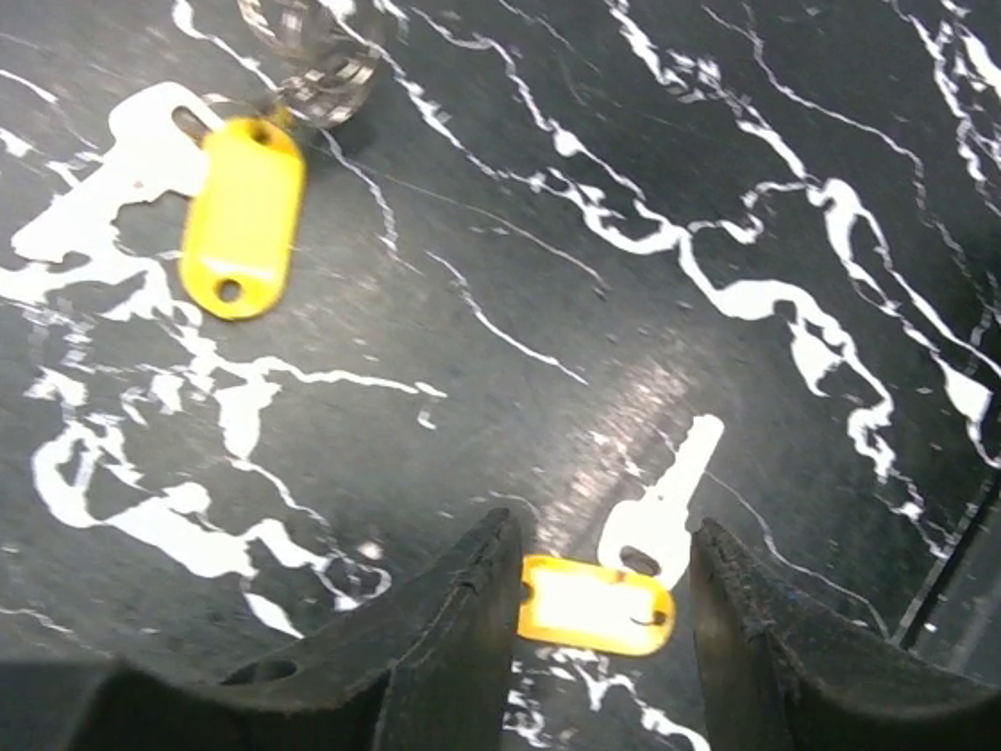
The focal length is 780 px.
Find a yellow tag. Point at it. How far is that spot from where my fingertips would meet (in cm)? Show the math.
Where the fingertips would meet: pixel (600, 528), depth ≈ 14.9 cm
Yellow tag: pixel (245, 206), depth ≈ 18.3 cm
Ahead = object depth - fingertip depth = 18.3 - 14.9 = 3.4 cm
Right of the fingertips ≈ -8.5 cm
Down from the fingertips ≈ -7.2 cm
Distance = √(ahead² + right² + down²) = √(3.4² + (-8.5)² + (-7.2)²) = 11.6 cm
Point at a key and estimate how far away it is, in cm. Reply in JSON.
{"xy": [156, 160], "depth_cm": 18.2}
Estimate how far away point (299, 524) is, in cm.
18.8
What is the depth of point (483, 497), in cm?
20.3
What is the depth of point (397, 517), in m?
0.20
